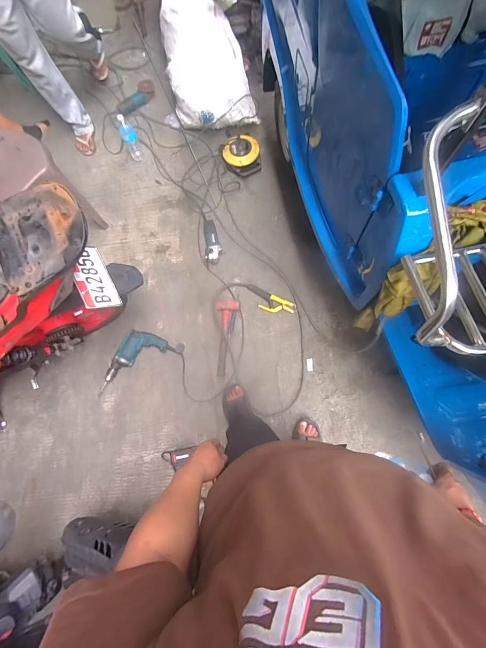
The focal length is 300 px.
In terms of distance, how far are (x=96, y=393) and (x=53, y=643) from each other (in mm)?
1304

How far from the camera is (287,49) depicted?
44.09 inches

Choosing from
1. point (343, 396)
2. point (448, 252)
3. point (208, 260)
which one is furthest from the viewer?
point (208, 260)

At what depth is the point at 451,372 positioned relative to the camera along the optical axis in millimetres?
1055

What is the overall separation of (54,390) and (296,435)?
3.751 feet

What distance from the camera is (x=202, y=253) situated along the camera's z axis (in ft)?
5.20

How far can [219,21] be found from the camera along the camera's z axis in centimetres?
156.1

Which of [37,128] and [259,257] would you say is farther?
[37,128]

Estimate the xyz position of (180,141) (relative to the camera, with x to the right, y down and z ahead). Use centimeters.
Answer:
(-36.6, -107.6, 178.5)

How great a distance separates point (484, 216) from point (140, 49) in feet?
8.06

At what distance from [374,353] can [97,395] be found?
4.190 feet

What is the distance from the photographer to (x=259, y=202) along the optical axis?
1.64m

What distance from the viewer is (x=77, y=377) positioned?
4.768 ft

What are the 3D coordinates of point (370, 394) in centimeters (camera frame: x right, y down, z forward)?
(55.6, 30.7, 132.5)

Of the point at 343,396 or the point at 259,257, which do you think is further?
the point at 259,257

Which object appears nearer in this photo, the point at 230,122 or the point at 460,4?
the point at 460,4

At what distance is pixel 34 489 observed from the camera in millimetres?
1326

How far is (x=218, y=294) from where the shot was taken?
4.955 feet

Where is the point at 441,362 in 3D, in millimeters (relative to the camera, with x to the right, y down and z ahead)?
(698, 136, 1064)

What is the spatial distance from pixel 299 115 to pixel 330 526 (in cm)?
131.9

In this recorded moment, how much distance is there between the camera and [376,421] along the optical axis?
1.29m

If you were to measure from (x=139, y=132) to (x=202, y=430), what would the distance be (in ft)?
5.79

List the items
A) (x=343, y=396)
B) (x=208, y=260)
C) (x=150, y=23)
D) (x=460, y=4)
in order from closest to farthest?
(x=460, y=4) < (x=343, y=396) < (x=208, y=260) < (x=150, y=23)
